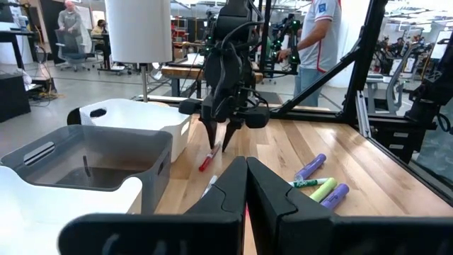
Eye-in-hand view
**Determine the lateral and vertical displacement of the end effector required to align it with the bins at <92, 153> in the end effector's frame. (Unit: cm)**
Left: 26.7 centimeters, down: 13.3 centimeters.

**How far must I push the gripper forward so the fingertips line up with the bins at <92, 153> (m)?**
0.290 meters.

